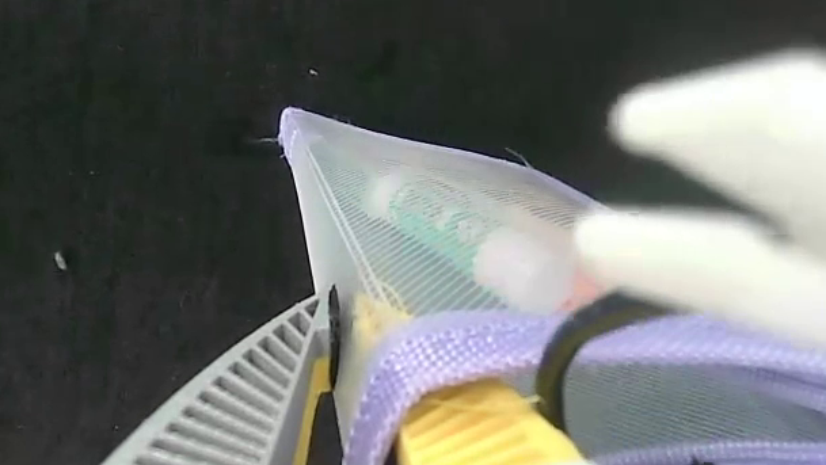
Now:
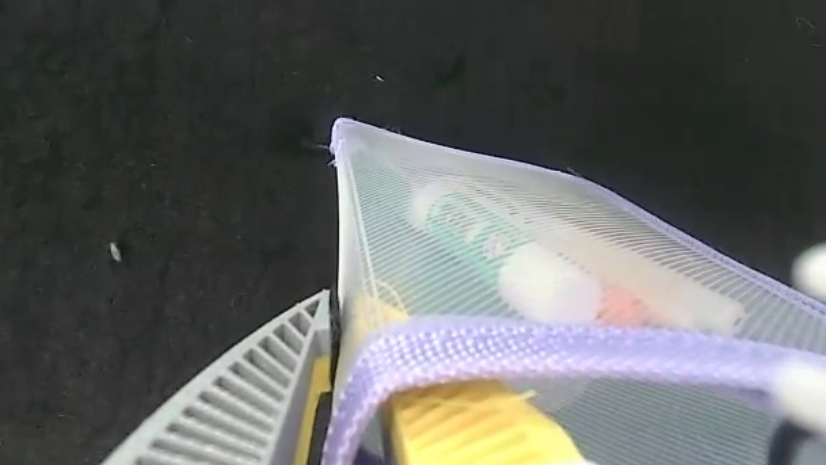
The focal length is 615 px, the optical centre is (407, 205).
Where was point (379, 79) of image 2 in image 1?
[313, 73]
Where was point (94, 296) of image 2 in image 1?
[43, 307]
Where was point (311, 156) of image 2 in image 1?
[251, 153]
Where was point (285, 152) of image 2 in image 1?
[224, 152]
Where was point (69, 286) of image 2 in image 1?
[18, 299]
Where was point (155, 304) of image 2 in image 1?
[105, 310]
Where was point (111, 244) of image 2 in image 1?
[56, 254]
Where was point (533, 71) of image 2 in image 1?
[463, 56]
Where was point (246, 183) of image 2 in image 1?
[187, 185]
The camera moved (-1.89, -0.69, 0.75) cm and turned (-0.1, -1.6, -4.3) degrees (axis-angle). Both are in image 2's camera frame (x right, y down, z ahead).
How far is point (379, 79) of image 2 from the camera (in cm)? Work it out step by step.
Match in image 1: (313, 73)
Lens distortion: small
Without the rotation = (313, 73) rotated by (0.1, 1.6, 4.3) degrees = (341, 66)
Parallax in x = 341 − 379 = -38 px
Pixels from centre = 341 − 407 = -66 px
Depth = (focal length × move right − pixels from centre × move ahead) ÷ parallax = (615 × (-1.89) − (-66) × 0.75) ÷ (-38) = (-1162.35 − (-49.5)) ÷ (-38) = -1112.85 ÷ (-38) = 29.3 cm
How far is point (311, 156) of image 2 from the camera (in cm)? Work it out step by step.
Match in image 1: (251, 153)
Lens distortion: small
Without the rotation = (251, 153) rotated by (0.1, 1.6, 4.3) degrees = (273, 141)
Parallax in x = 273 − 311 = -38 px
Pixels from centre = 273 − 407 = -134 px
Depth = (focal length × move right − pixels from centre × move ahead) ÷ parallax = (615 × (-1.89) − (-134) × 0.75) ÷ (-38) = (-1162.35 − (-100.5)) ÷ (-38) = -1061.85 ÷ (-38) = 27.9 cm
